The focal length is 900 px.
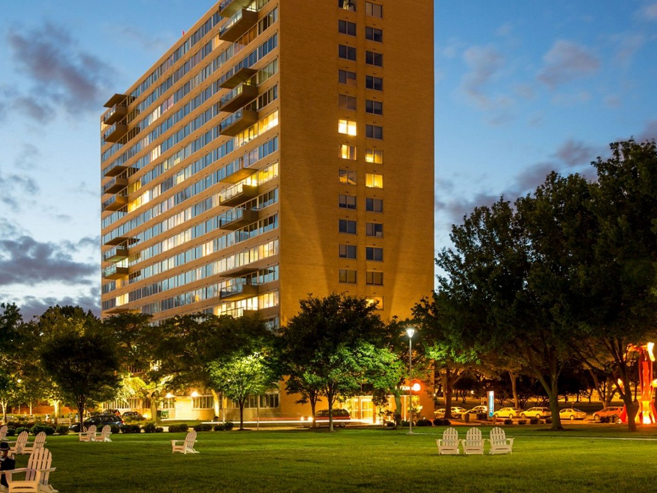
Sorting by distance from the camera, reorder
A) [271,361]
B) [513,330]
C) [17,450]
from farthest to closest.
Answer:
[271,361], [513,330], [17,450]

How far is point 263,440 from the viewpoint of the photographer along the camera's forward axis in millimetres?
48638

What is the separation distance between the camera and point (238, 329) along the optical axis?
7706 centimetres

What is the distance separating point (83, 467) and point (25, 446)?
1320cm

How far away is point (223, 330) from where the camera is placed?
78.8m

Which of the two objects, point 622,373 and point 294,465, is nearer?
point 294,465

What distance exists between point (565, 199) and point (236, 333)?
30.1m

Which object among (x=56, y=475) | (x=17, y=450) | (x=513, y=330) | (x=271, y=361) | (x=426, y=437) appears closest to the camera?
(x=56, y=475)

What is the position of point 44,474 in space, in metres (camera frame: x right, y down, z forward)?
(-6.58, 5.27, 20.64)

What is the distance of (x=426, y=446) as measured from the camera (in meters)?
39.2

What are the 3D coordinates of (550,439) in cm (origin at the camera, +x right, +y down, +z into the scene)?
(1108, 964, 4517)

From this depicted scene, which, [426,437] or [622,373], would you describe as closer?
[426,437]

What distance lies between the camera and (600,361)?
2671 inches

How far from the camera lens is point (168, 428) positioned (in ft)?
236

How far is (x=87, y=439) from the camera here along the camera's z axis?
1980 inches

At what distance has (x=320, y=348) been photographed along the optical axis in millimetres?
68196

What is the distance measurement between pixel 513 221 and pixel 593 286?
11695 millimetres

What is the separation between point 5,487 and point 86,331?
49.6m

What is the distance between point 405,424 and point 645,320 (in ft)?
85.6

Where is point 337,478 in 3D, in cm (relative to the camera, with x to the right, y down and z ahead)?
(23, 602, 2334)

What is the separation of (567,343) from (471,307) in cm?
693

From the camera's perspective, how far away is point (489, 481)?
21585 mm
